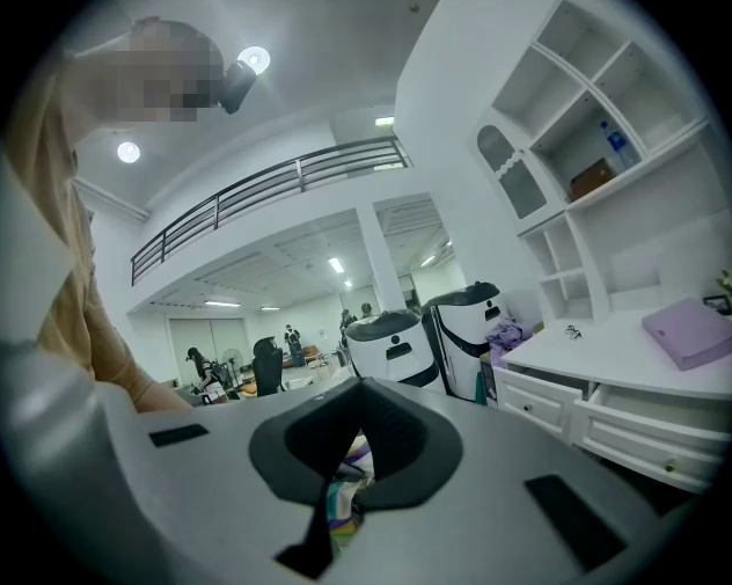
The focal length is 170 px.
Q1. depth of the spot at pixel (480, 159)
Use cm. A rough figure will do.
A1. Roughly 77cm

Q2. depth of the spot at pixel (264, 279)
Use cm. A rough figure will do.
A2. Roughly 420cm

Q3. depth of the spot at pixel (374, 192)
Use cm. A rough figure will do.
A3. Roughly 208cm

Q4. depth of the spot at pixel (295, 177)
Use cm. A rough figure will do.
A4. Roughly 234cm

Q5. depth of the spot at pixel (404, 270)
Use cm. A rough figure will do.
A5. Roughly 625cm

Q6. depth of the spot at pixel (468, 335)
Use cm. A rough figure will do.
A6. Roughly 115cm

